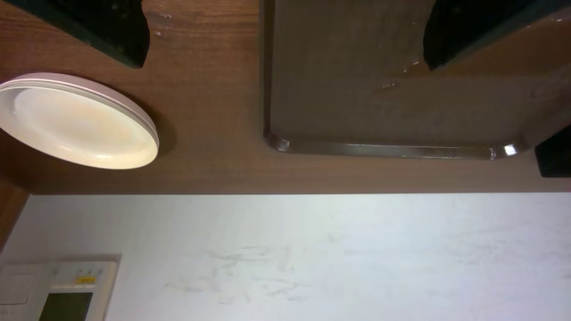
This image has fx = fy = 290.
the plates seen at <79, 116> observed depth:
15 inches
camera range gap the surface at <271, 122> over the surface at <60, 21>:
13 inches
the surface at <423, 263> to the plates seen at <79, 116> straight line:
25 inches
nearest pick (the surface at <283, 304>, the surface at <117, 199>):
The surface at <283, 304>
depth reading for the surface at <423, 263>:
22 inches
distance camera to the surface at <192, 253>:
23 inches
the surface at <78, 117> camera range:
15 inches
